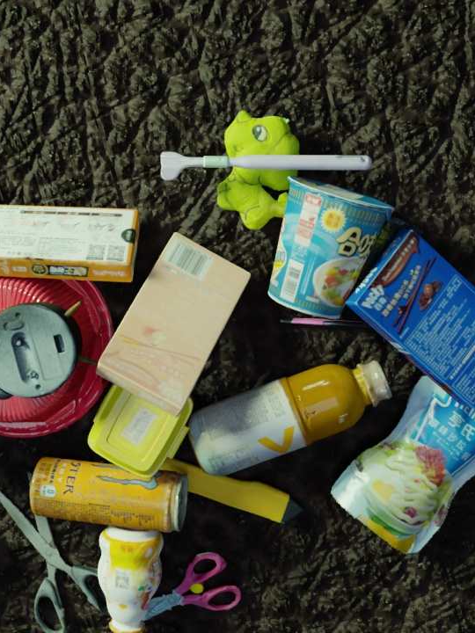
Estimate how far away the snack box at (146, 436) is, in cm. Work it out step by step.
Endpoints: (93, 420), (182, 441)
Real size ≈ 8.6 cm
Size in pixels = √((182 - 93)² + (441 - 420)²) = 91 px
Focal length ≈ 810 px
Depth = focal length × real size / size in pixels = 810 × 8.6 / 91 = 76.5 cm
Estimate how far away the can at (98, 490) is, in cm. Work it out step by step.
Endpoints: (29, 485), (187, 505)
Real size ≈ 15.3 cm
Size in pixels = √((187 - 29)² + (505 - 485)²) = 159 px
Depth = focal length × real size / size in pixels = 810 × 15.3 / 159 = 77.9 cm
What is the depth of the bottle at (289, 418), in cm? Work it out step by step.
Endpoints: (192, 449), (385, 376)
Real size ≈ 19.4 cm
Size in pixels = √((385 - 192)² + (449 - 376)²) = 206 px
Depth = focal length × real size / size in pixels = 810 × 19.4 / 206 = 76.3 cm
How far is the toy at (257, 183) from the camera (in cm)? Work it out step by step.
Endpoints: (268, 115), (251, 230)
Real size ≈ 10.7 cm
Size in pixels = √((268 - 251)² + (230 - 115)²) = 116 px
Depth = focal length × real size / size in pixels = 810 × 10.7 / 116 = 74.7 cm
